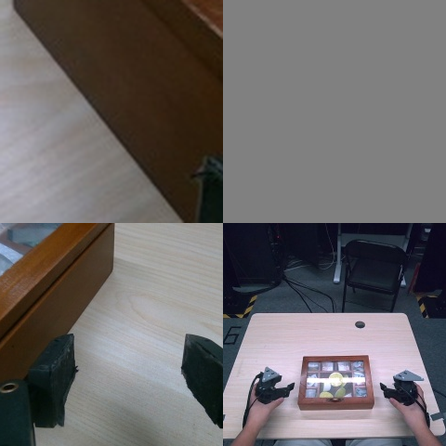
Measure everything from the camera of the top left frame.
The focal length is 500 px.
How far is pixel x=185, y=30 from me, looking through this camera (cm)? Close to 13.0 centimeters.
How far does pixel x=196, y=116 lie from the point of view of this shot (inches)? Looks like 5.4 inches.
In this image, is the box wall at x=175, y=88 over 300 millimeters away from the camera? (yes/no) no
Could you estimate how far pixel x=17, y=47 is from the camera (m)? Its depth is about 0.189 meters.
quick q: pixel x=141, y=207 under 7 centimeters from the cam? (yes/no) no
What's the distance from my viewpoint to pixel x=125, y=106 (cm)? Somewhere near 16.1 centimeters.
